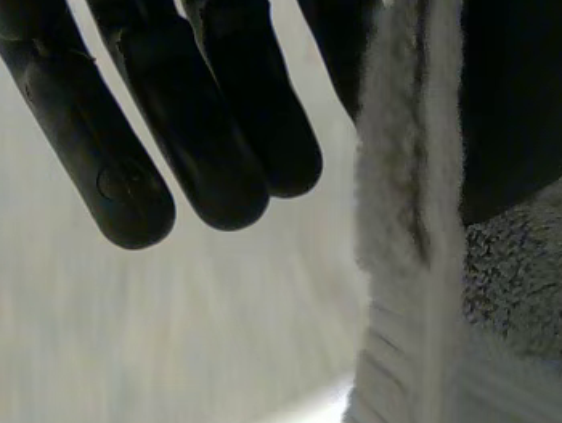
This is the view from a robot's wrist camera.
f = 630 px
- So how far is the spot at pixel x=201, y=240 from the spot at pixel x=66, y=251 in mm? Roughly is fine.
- 127 mm
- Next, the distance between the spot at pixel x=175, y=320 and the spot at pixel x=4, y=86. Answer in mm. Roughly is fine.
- 266 mm
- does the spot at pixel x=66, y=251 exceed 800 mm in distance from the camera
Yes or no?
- no
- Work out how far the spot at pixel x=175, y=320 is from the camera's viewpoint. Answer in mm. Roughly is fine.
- 613 mm
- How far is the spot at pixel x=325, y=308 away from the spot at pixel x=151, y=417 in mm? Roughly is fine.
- 206 mm
